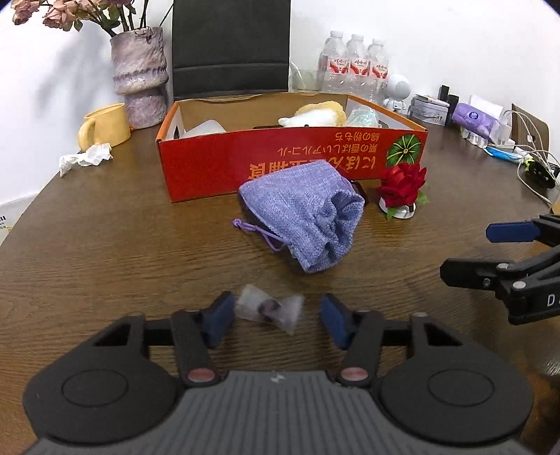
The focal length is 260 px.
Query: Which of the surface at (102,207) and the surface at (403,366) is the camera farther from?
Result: In this photo, of the surface at (102,207) and the surface at (403,366), the more distant one is the surface at (102,207).
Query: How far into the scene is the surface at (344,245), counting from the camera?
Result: The camera is separated from the surface at (344,245) by 6.7 inches.
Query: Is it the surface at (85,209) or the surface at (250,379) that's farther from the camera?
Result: Of the surface at (85,209) and the surface at (250,379), the more remote from the camera is the surface at (85,209).
